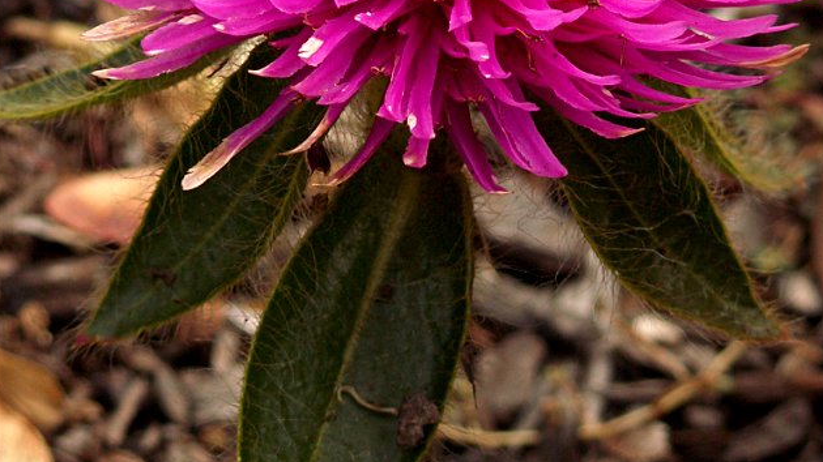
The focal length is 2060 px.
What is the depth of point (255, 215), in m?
0.111
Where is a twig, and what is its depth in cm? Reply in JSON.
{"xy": [602, 426], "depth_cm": 15.5}
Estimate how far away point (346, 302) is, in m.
0.110
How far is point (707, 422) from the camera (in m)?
0.156
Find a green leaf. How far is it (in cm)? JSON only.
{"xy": [210, 213], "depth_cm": 11.1}
